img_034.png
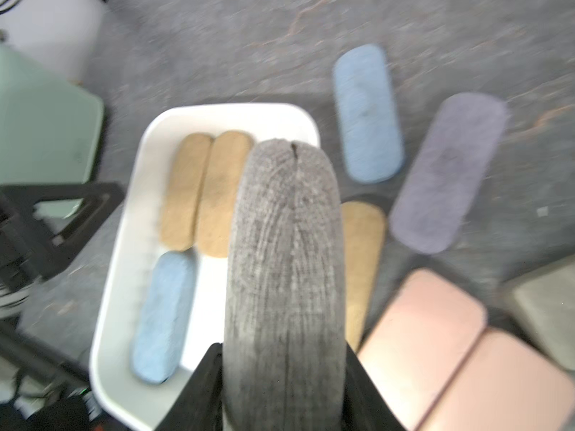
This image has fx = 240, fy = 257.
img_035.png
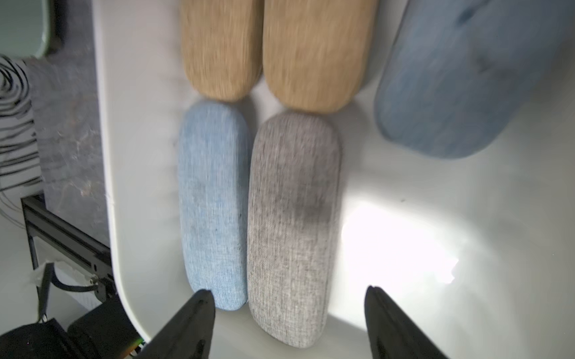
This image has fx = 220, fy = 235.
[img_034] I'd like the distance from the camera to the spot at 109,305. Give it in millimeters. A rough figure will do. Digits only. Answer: 303
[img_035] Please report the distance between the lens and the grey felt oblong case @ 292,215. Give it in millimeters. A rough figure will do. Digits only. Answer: 143
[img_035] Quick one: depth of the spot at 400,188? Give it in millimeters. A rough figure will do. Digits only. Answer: 145
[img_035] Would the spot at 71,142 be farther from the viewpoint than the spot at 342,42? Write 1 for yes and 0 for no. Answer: 1
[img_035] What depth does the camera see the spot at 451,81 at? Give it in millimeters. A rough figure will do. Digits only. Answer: 100
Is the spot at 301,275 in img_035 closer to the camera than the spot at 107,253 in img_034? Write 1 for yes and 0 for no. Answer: 1
